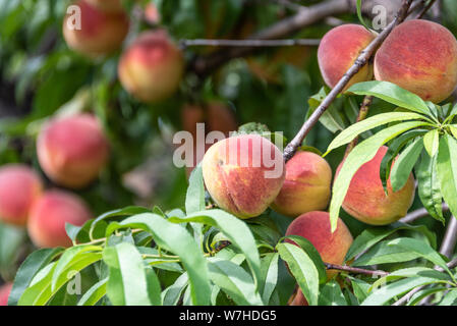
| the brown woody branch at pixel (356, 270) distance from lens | 0.721 m. |
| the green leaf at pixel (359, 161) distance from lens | 0.648 m. |
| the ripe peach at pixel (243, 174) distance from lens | 0.727 m. |
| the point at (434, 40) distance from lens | 0.758 m. |
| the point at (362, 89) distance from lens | 0.697 m. |
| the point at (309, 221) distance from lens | 0.761 m. |
